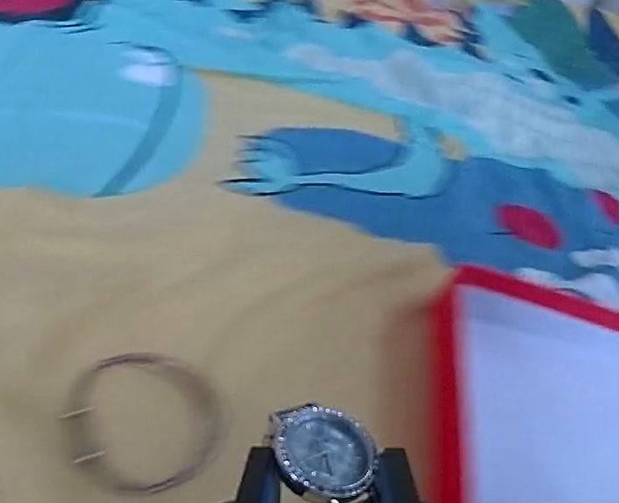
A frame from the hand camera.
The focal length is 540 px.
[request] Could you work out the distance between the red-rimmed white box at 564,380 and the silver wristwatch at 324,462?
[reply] 25.8 cm
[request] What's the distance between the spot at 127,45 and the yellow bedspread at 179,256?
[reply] 29.6 cm
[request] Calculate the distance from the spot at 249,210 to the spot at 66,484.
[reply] 20.3 cm
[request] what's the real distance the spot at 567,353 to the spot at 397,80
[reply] 35.3 cm
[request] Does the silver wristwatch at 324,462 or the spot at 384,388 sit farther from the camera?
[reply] the spot at 384,388
